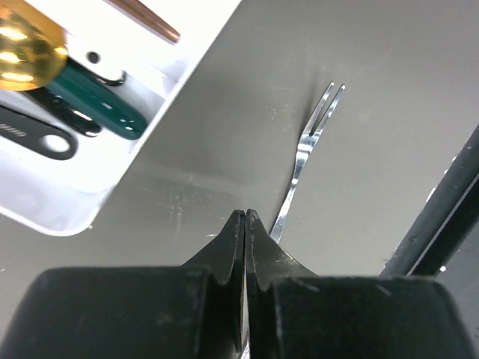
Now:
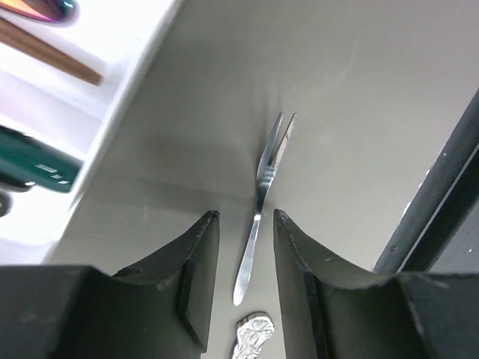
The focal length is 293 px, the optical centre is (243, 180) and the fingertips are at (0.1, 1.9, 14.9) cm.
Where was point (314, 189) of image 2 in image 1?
[348, 163]
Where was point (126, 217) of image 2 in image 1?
[174, 174]
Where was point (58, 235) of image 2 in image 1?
[113, 185]
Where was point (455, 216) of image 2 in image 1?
[476, 208]
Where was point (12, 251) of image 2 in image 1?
[75, 199]
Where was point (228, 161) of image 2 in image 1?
[275, 128]
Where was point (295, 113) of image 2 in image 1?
[343, 84]
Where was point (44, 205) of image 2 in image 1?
[107, 152]
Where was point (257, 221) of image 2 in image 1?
[292, 189]
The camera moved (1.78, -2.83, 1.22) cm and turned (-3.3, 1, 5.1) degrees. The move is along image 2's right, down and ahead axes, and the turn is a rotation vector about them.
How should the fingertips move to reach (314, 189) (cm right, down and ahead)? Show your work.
Same point in image 1: (348, 163)
Lens distortion: small
With the camera's turn undone = (348, 163) rotated by (3.3, -1, -5.1) degrees = (340, 137)
Parallax in y = 137 − 189 = -52 px
Pixels from centre = 137 − 180 = -43 px
Depth = (focal length × move down − pixels from centre × move ahead) / parallax = (293 × (-2.83) − (-43) × 1.22) / (-52) = (-829.19 − (-52.46)) / (-52) = -776.73 / (-52) = 14.9 cm
Right of the camera = (x − centre x) × depth / focal length = (314 − 243) × 14.9 / 293 = 3.6 cm
Down from the camera = (y − centre y) × depth / focal length = (189 − 180) × 14.9 / 293 = 0.5 cm
Offset = (right, down, depth) − fingertips = (3.6, 0.5, 14.9) − (0.1, 1.9, 14.9) = (3.5, -1.4, 0.0) cm
Between the fingers? maybe
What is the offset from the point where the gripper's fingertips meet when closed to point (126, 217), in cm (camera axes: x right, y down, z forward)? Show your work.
Same point in image 1: (174, 174)
Lens distortion: small
With the camera's turn undone = (174, 174) rotated by (3.3, -1, -5.1) degrees = (167, 163)
Parallax in y = 163 − 217 = -54 px
Pixels from centre = 163 − 180 = -17 px
Depth = (focal length × move down − pixels from centre × move ahead) / parallax = (293 × (-2.83) − (-17) × 1.22) / (-54) = (-829.19 − (-20.74)) / (-54) = -808.45 / (-54) = 15.0 cm
Right of the camera = (x − centre x) × depth / focal length = (126 − 243) × 15.0 / 293 = -6.0 cm
Down from the camera = (y − centre y) × depth / focal length = (217 − 180) × 15.0 / 293 = 1.9 cm
Offset = (right, down, depth) − fingertips = (-6.0, 1.9, 15.0) − (0.1, 1.9, 14.9) = (-6.1, 0.0, 0.1) cm
Between the fingers? no
